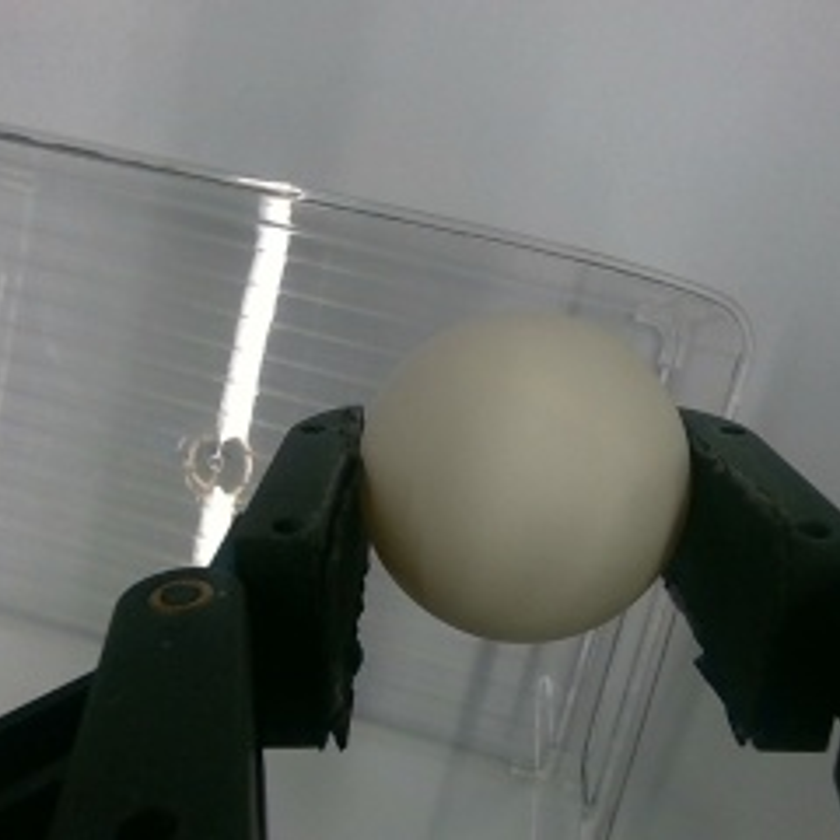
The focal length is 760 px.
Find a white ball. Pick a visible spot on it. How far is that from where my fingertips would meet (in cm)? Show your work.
Where the fingertips would meet: at (517, 463), depth ≈ 11.2 cm
White ball: at (526, 474), depth ≈ 8.3 cm
Ahead = object depth − fingertip depth = 8.3 − 11.2 = -2.9 cm
Right of the fingertips ≈ -0.2 cm
Down from the fingertips ≈ -0.1 cm
Total distance = √(ahead² + right² + down²) = √((-2.9)² + (-0.2)² + (-0.1)²) = 2.9 cm
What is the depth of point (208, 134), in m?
0.225
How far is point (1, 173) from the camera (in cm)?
23.5
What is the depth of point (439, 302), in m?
0.223
